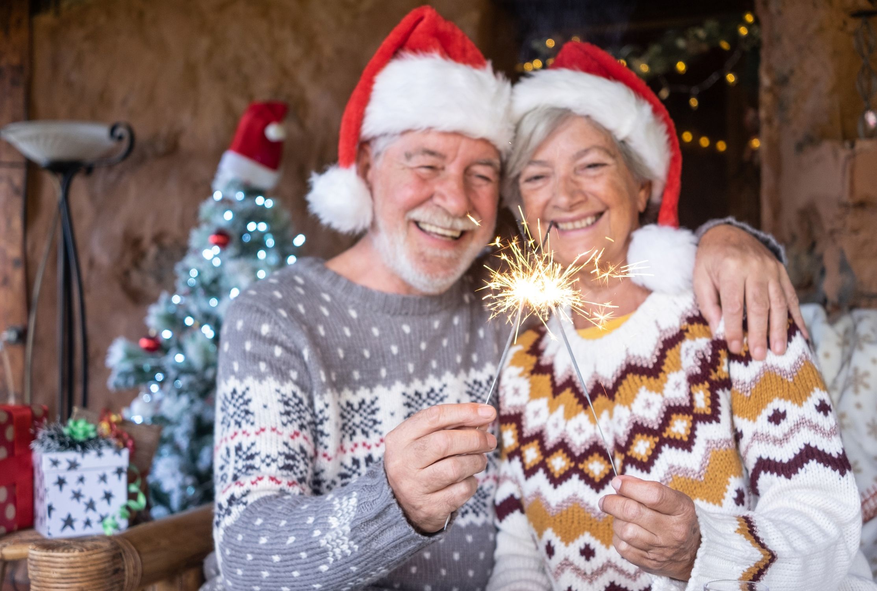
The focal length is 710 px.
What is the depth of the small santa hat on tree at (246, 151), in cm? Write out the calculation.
Edge pixels: (269, 101), (255, 187)
True size: about 34.2 cm
Size in pixels = sqrt((269 - 255)^2 + (187 - 101)^2) = 87 px
Depth = focal length * true size / size in pixels = 710 * 34.2 / 87 = 279.1 cm
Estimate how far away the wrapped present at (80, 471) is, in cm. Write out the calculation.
Edge pixels: (80, 418), (80, 535)
True size: about 27.7 cm
Size in pixels = 535 - 418 = 117 px
Depth = focal length * true size / size in pixels = 710 * 27.7 / 117 = 168.1 cm
